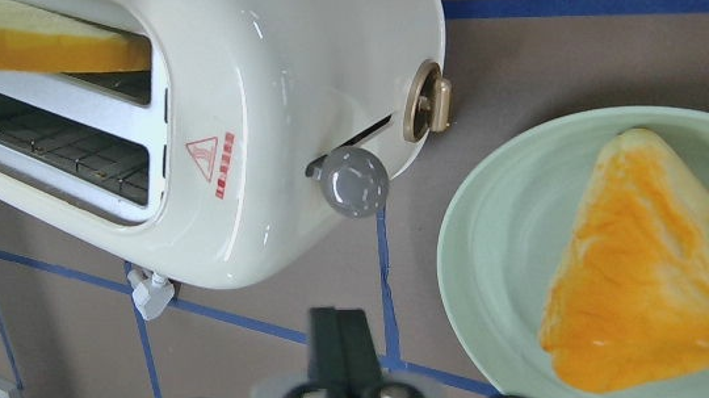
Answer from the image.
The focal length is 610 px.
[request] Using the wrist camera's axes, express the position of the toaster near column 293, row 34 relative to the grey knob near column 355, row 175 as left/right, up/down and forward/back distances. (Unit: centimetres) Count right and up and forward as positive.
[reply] -2.0, +4.6, +0.6
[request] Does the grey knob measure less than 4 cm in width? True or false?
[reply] true
